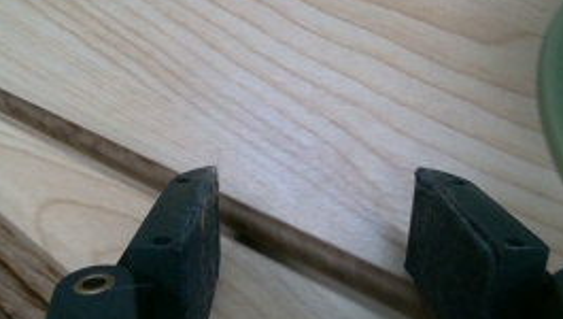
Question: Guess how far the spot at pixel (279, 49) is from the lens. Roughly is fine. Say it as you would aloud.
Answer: Fourteen centimetres

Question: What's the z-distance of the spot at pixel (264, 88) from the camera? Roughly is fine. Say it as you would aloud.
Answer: Fourteen centimetres

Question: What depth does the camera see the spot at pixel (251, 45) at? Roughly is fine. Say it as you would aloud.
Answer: Fourteen centimetres

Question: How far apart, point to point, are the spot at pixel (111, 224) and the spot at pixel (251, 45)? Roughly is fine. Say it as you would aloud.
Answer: Seven centimetres

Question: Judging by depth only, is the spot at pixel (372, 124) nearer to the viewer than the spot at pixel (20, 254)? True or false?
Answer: False

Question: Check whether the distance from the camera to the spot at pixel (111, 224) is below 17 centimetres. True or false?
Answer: True

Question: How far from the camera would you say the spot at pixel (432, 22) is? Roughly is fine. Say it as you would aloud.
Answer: Fifteen centimetres

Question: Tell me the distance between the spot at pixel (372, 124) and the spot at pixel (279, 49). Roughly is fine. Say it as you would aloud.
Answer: Four centimetres

